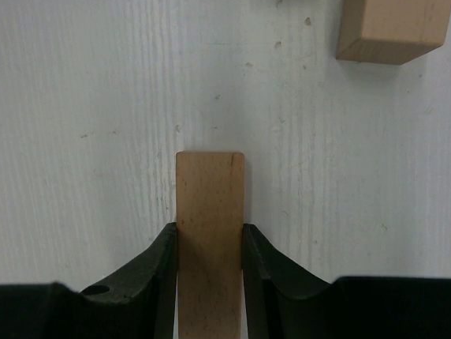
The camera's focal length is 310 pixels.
Query: Treating the picture as a map oriented with south at the top, which is further south: the tan plank at (210, 178) or the cube at (389, 27)?
Result: The cube.
Query: If this photo were mirrored horizontally, which would appear on the right, the cube at (389, 27) or the tan plank at (210, 178)?
Result: The tan plank.
Query: Sweeping a vertical line from the image's left edge toward its right, would it reach the cube at (389, 27) before the tan plank at (210, 178)?
Result: No.
